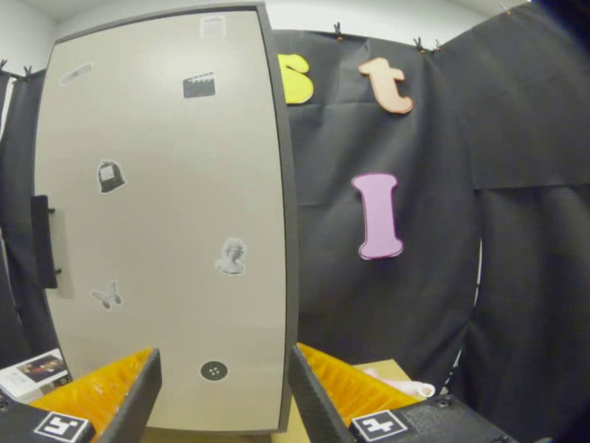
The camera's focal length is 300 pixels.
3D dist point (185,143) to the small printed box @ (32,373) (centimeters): 64.2
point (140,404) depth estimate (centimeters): 8.2
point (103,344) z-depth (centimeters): 28.9
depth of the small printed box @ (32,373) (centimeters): 34.2
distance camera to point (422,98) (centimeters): 82.2
